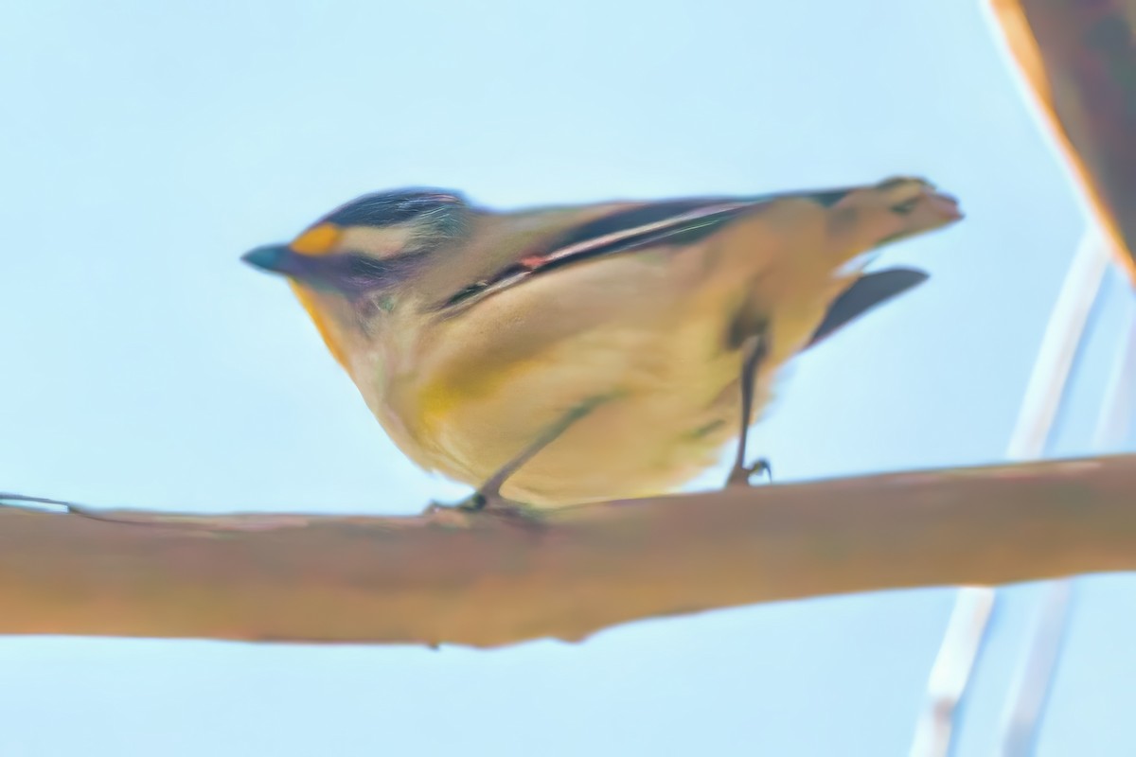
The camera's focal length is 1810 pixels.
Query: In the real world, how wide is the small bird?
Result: 38mm
